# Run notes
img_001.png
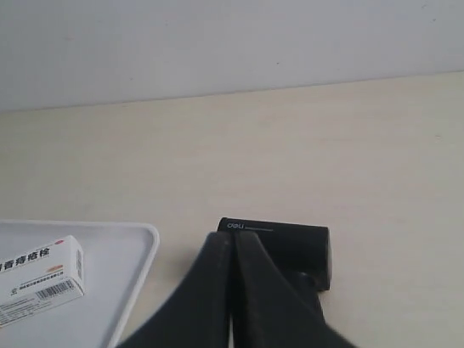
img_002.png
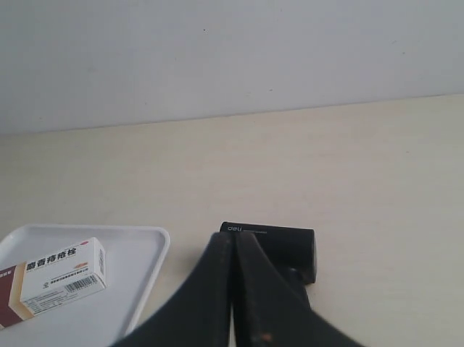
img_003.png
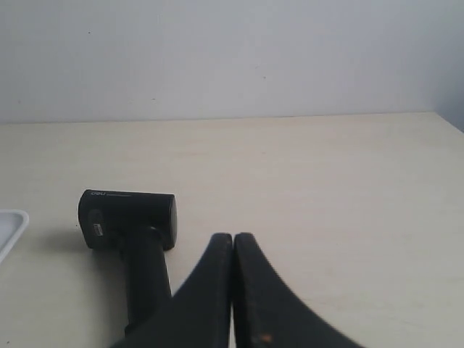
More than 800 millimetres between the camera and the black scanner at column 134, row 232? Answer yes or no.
no

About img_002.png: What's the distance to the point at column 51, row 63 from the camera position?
That's 663 millimetres.

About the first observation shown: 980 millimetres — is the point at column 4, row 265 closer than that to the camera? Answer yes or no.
yes

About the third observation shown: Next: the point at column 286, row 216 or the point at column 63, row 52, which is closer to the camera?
The nearer one is the point at column 286, row 216.

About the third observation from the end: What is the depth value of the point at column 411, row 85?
It's roughly 574 millimetres from the lens.

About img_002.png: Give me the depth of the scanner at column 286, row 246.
Maybe 332 millimetres.

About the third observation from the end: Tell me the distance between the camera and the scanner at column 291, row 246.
It's roughly 338 millimetres from the lens.

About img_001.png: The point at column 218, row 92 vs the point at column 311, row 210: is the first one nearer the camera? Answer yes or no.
no

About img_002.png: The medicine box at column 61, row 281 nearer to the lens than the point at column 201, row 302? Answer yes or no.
no

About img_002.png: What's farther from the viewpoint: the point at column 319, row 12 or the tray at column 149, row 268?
That would be the point at column 319, row 12.

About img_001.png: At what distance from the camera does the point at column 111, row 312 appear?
Maybe 404 millimetres.

